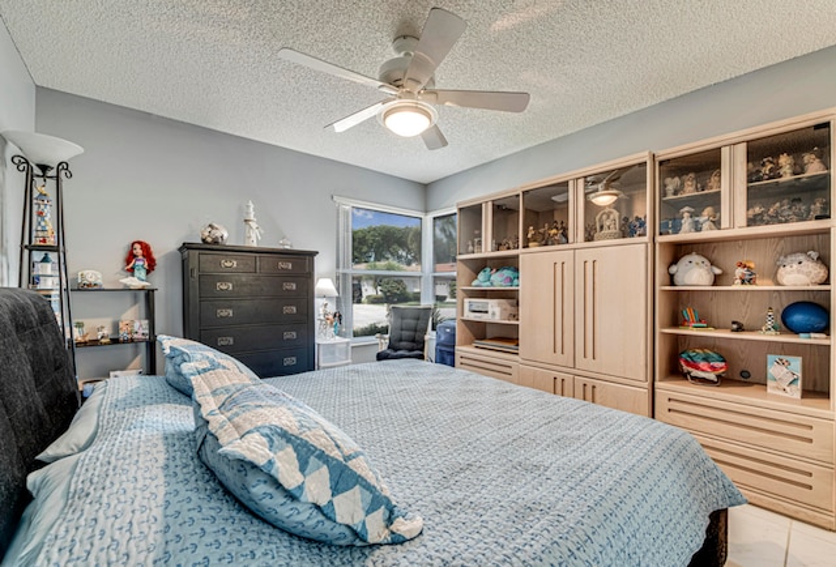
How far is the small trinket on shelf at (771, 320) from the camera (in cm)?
235.9
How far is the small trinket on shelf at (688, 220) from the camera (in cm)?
254.3
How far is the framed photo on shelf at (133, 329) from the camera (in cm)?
300.0
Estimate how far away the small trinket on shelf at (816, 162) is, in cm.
211.3
